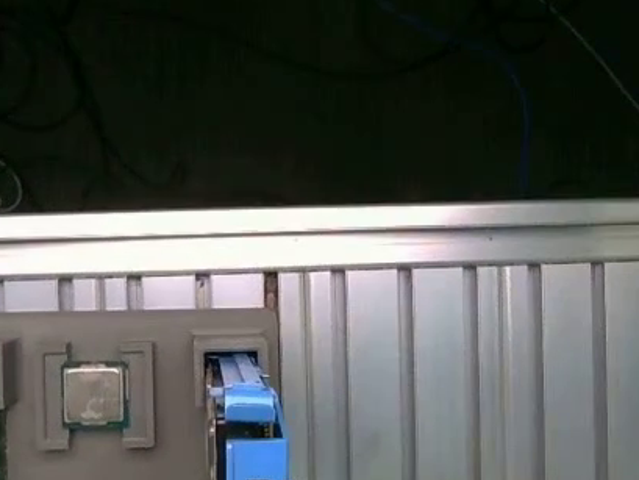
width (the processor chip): 3 cm.
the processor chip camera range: 34 cm.
